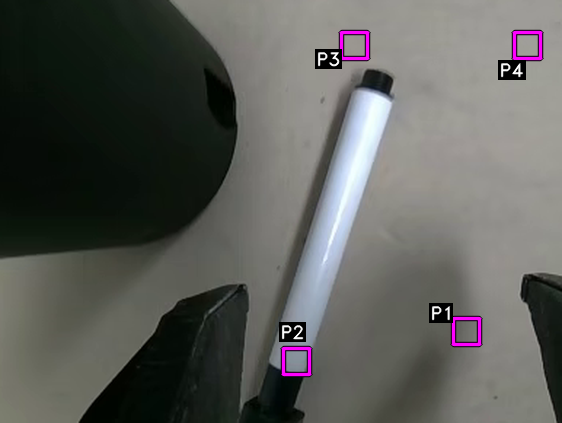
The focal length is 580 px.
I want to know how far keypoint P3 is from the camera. Keypoint P3 sits about 13.6cm away.
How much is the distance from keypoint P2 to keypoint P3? Around 7.4cm.
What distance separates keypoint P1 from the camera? Roughly 12.3cm.
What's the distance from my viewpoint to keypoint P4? It's about 12.4cm away.
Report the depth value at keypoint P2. I'd estimate 12.6cm.
